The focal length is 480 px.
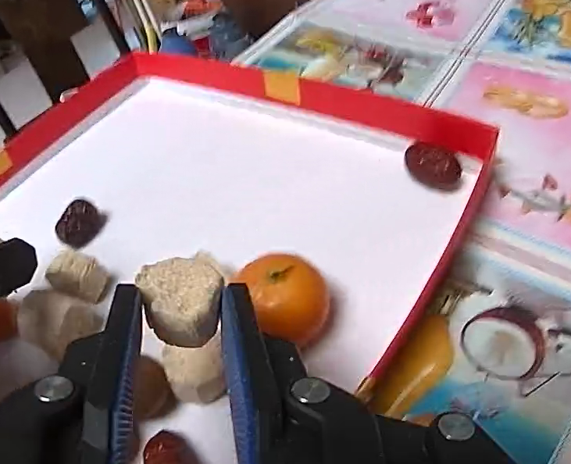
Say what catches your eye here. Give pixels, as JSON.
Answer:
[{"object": "tray", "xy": [451, 237]}]

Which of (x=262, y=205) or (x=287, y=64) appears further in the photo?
(x=287, y=64)

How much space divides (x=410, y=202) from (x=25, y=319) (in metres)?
0.173

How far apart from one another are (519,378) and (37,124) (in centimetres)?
30.4

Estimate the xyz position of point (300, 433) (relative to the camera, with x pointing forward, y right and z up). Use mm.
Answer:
(78, 4, -35)

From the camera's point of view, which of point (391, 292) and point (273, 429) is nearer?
point (273, 429)

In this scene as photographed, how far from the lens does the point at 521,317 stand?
6.51 inches

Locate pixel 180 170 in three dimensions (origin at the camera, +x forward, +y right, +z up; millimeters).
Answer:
(257, -57, 33)

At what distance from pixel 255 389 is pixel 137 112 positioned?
0.874ft

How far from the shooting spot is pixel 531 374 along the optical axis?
0.149 meters

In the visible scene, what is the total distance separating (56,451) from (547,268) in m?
0.182

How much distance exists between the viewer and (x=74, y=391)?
77 millimetres

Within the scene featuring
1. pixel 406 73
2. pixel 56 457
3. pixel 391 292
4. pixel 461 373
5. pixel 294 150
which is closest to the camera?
pixel 56 457

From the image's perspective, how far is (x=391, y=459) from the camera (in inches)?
2.95

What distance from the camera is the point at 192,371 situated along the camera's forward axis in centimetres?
15.5

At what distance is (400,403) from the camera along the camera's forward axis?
15.6 centimetres

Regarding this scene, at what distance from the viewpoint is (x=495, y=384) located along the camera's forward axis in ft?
0.496

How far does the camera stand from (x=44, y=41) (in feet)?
3.126
